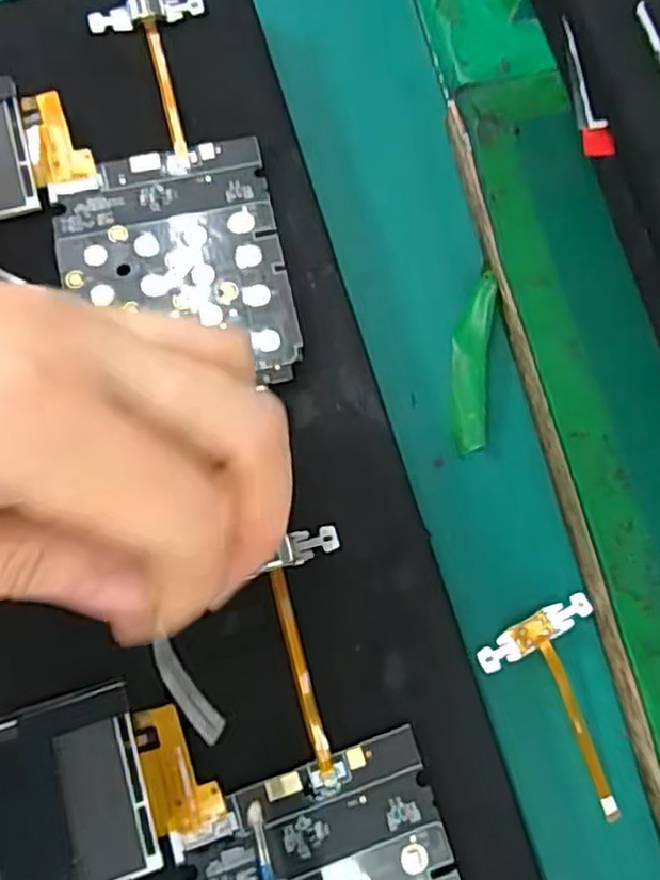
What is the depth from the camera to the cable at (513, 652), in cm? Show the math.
Edges: (479, 648), (620, 816)
Physical size across the view ≈ 6.1 cm
Apparent size = √((620 - 479)² + (816 - 648)²) = 219 px
Focal length ≈ 760 px
Depth = focal length × physical size / apparent size = 760 × 6.1 / 219 = 21.2 cm
